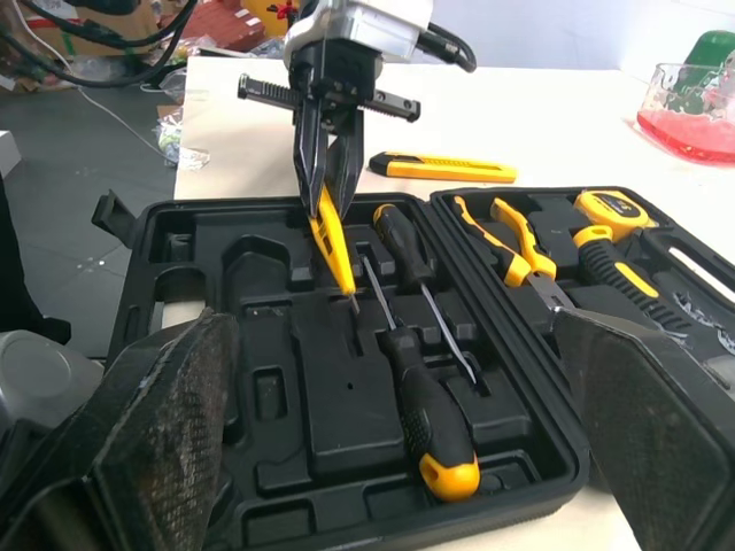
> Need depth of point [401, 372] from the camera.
21.4 cm
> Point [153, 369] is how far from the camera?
6.6 cm
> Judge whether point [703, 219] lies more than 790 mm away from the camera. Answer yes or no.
no
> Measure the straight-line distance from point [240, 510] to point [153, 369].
12.9 cm
